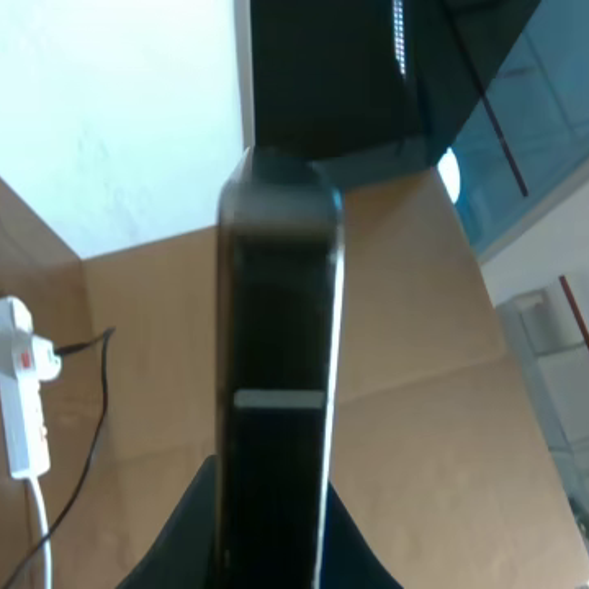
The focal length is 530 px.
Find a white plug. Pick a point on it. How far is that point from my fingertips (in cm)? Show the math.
Where the fingertips would meet: pixel (258, 483), depth ≈ 9.5 cm
White plug: pixel (25, 357), depth ≈ 58.8 cm
Forward = object depth - fingertip depth = 58.8 - 9.5 = 49.3 cm
Right of the fingertips ≈ -26.4 cm
Down from the fingertips ≈ 3.5 cm
Total distance = √(forward² + right² + down²) = √(49.3² + (-26.4)² + 3.5²) = 56.0 cm
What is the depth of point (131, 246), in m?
1.10
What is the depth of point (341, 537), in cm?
6.4
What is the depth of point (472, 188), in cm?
332.6
